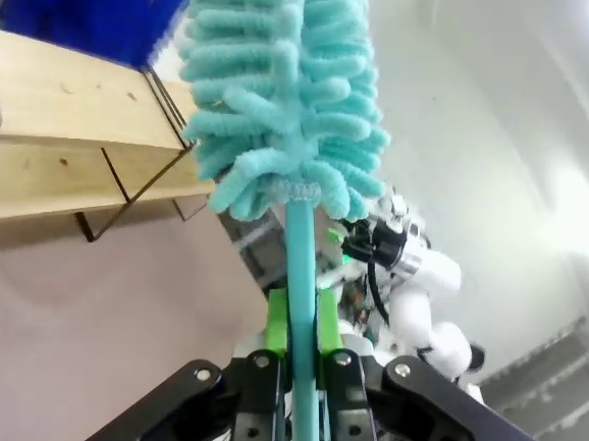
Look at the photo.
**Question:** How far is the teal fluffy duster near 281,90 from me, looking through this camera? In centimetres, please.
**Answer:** ~10.2 centimetres.

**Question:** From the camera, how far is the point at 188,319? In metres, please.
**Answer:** ~0.918 metres.

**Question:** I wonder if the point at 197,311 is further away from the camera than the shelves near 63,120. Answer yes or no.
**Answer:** Yes.

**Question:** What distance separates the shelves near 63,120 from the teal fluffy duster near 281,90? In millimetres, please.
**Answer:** ~430 millimetres.

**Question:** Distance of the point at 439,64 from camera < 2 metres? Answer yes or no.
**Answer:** No.

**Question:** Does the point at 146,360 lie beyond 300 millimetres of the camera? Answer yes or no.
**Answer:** Yes.

